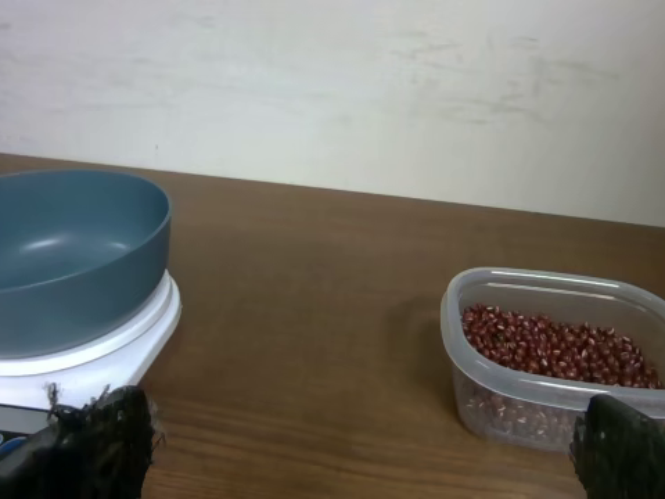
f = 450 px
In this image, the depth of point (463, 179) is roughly 59.4 cm.
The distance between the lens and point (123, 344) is 31.1 cm.
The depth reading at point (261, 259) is 46.7 cm.
